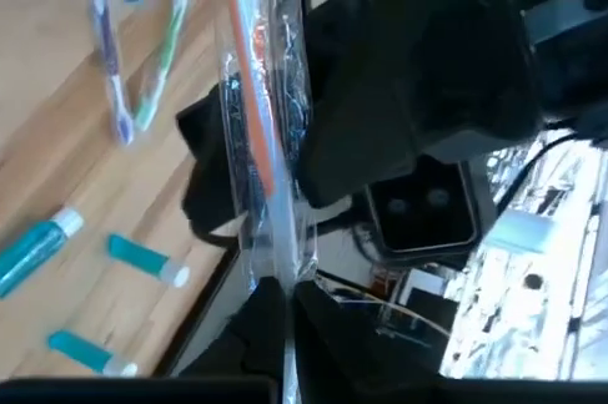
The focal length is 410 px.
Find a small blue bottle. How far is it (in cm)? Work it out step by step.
Location: (0, 276)
Endpoints: (20, 238), (42, 263)
Span in the image = √((42 − 20)² + (263 − 238)²) = 33 px
Physical span ≈ 2.7 cm
Distance = focal length × physical span / span in the image = 410 × 2.7 / 33 = 33.5 cm
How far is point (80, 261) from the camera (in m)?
0.40
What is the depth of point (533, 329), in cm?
382.7
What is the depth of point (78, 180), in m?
0.36
